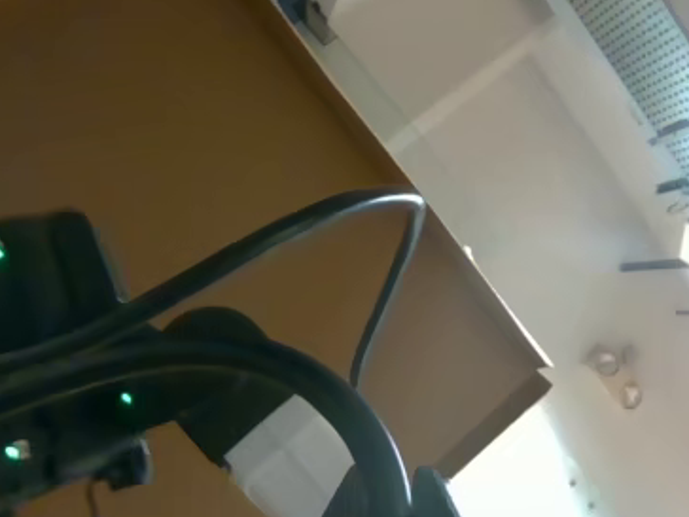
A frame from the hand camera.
What's the camera depth reading for the surface at (300, 254)? The depth is 83 centimetres.
What's the distance from my viewpoint to the surface at (512, 19)? Close to 223 centimetres.
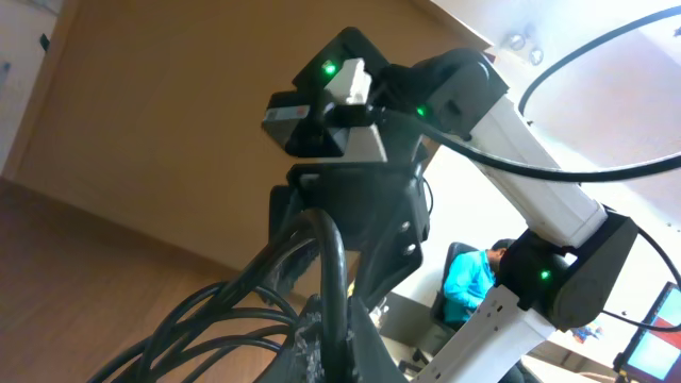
What's the camera depth reading for the surface at (40, 98)? The depth is 74 centimetres.
What's the distance from my viewpoint to the surface at (132, 102)? Close to 76 centimetres.
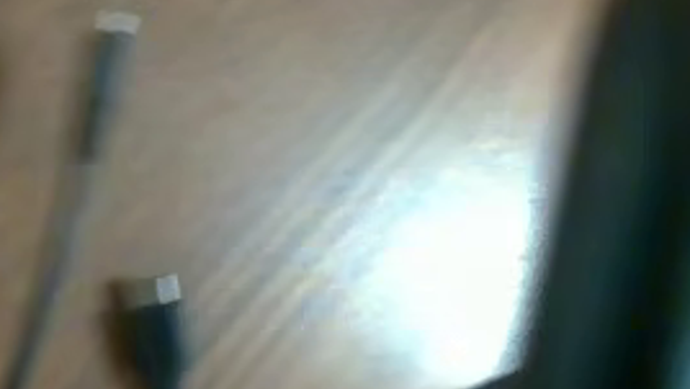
What's the camera depth reading for the surface at (222, 315)? The depth is 30 centimetres.
What's the distance from my viewpoint to the surface at (209, 287)? Close to 30 centimetres.
